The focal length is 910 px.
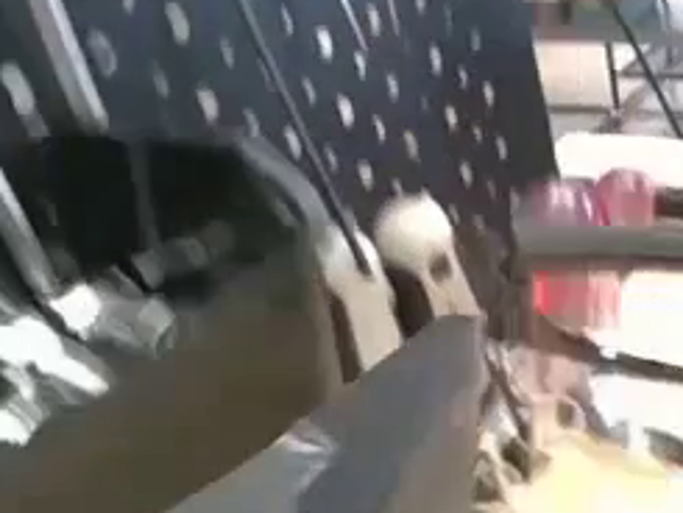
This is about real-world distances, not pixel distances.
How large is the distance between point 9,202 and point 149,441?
10.0 centimetres

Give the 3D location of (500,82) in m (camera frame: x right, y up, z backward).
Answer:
(0.070, 0.076, -0.386)

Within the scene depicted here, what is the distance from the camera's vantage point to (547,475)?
476 mm

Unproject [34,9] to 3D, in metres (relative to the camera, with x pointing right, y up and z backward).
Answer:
(-0.074, 0.062, -0.243)

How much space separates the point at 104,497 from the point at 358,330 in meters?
0.129

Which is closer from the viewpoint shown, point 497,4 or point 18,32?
point 18,32

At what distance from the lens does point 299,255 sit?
0.169 meters

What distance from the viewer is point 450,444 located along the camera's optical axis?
8.2 centimetres

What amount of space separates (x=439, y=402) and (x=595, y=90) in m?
2.751

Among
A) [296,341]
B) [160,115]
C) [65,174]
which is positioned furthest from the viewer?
[160,115]

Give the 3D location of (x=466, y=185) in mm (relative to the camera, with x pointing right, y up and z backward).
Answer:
(54, 30, -380)

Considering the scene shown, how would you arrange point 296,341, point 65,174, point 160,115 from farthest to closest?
point 160,115
point 65,174
point 296,341

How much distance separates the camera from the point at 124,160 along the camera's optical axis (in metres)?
0.235

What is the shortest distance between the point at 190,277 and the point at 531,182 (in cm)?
21.9

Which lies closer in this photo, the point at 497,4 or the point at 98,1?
the point at 98,1

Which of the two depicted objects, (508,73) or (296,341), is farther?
(508,73)

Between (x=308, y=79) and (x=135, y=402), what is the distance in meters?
0.188

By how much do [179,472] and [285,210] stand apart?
50 millimetres

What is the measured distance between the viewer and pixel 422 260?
0.919ft

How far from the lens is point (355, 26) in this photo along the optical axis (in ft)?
1.077

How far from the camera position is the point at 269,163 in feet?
0.596

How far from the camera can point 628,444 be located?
1.560 ft

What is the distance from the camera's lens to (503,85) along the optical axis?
1.273 ft
